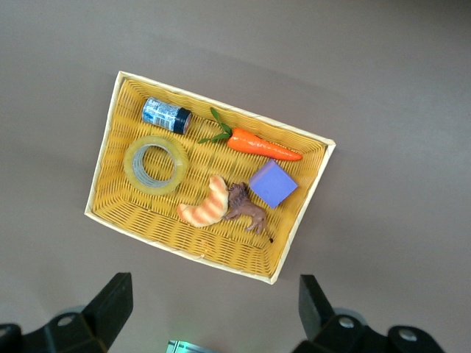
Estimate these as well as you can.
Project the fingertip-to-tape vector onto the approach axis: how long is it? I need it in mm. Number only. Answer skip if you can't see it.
420
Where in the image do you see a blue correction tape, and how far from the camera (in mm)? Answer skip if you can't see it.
skip
